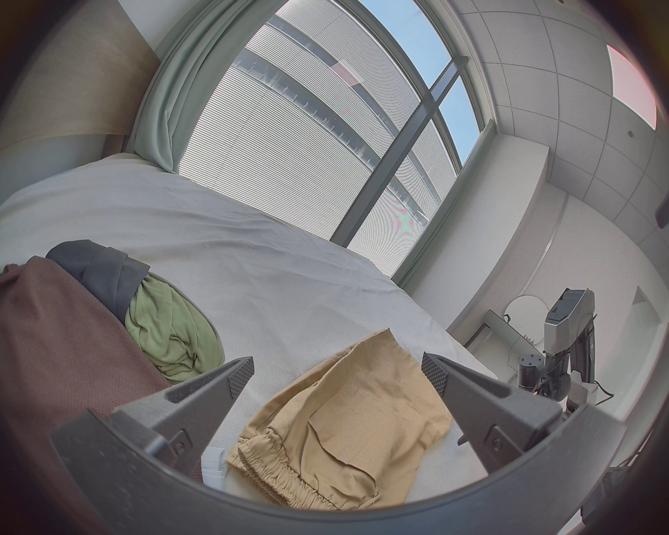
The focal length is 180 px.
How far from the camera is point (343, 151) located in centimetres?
119.6

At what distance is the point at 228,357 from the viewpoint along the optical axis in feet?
0.665

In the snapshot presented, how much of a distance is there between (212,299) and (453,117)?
254.3 cm

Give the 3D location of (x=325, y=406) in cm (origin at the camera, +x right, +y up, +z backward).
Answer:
(-1.0, -17.1, -18.8)

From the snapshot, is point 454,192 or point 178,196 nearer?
point 178,196

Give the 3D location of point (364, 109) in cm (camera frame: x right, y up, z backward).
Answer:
(22.8, 118.5, -106.6)

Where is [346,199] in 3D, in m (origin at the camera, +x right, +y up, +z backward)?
(0.099, 0.580, -1.460)

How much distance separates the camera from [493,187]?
5.311ft

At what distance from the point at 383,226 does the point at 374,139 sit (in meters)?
0.796

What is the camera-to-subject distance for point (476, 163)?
1.710m

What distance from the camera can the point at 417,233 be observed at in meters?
2.016

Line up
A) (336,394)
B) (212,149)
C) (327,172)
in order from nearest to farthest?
1. (336,394)
2. (212,149)
3. (327,172)

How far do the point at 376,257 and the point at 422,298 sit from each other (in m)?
0.783

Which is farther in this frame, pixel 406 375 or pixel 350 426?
pixel 406 375

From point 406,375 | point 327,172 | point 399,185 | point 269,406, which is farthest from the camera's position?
point 399,185

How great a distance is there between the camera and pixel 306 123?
3.093 feet

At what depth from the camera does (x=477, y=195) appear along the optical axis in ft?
5.702

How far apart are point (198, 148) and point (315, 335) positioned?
3.547 feet

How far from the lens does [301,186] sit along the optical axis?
3.890ft

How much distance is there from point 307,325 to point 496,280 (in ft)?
8.713

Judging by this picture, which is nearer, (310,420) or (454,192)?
(310,420)

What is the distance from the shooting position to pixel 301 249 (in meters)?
0.792

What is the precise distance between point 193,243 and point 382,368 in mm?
495
